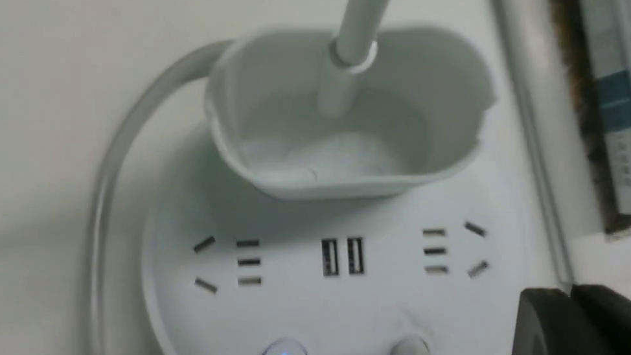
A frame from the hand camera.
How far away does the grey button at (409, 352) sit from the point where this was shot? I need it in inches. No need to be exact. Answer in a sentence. That's 8 inches.
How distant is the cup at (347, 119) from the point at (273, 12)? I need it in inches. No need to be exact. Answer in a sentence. That's roughly 3 inches.
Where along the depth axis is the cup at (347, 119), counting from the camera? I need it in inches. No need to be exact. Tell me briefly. Maybe 8 inches.
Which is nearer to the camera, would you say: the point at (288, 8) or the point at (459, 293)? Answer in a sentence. That would be the point at (459, 293).
